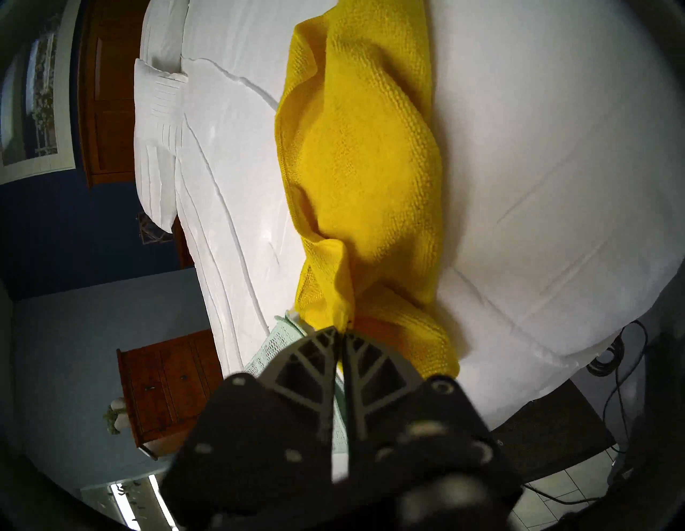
Operator: Along the viewing direction, how far away is the spot at (375, 117)?
Robot: Approx. 0.111m.
Operator: How far back from the lens is the spot at (482, 155)?
Robot: Approx. 0.107m.
Operator: Work out how far the spot at (141, 267) is from the camera's viewpoint.
Robot: Approx. 2.306m.
Operator: So how far away from us is the spot at (232, 13) in this picture?
Robot: Approx. 0.383m.
Operator: I'm trying to tell which is farther from the camera, the spot at (158, 140) or the spot at (505, 249).
Robot: The spot at (158, 140).
Operator: Find the distance between the spot at (89, 222) and the camera.
Robot: Approx. 1.759m.
Operator: How far off is the spot at (141, 267) from the spot at (158, 140)?
Robot: Approx. 1.808m.
